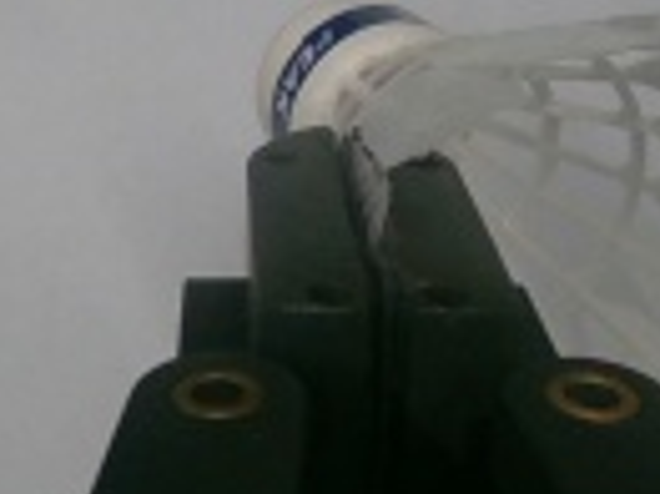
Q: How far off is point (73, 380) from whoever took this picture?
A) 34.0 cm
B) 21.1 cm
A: B
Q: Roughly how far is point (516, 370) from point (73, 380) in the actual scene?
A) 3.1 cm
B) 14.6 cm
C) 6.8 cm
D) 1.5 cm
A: B
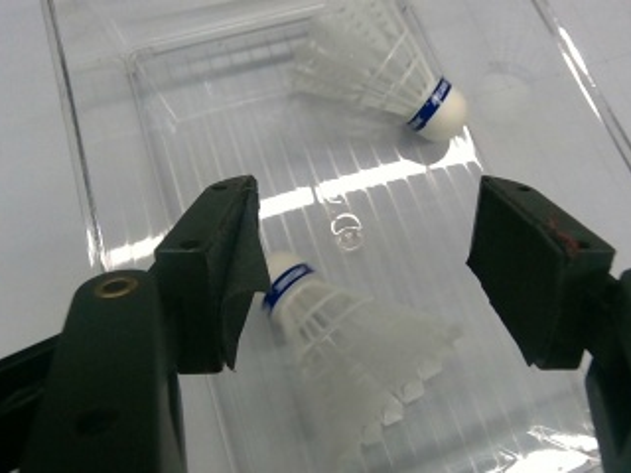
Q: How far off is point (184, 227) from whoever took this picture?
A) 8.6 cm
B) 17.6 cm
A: A
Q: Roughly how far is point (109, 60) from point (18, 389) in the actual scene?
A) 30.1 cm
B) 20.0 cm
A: B
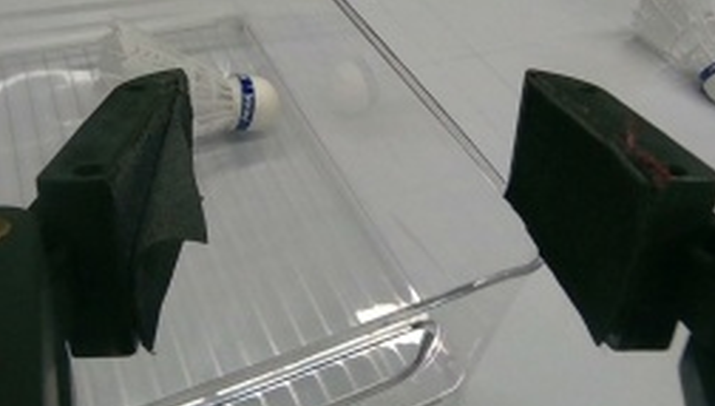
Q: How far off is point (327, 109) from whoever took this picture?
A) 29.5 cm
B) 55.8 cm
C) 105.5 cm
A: A
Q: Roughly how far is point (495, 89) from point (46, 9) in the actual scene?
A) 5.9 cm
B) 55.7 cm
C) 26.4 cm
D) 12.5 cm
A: C
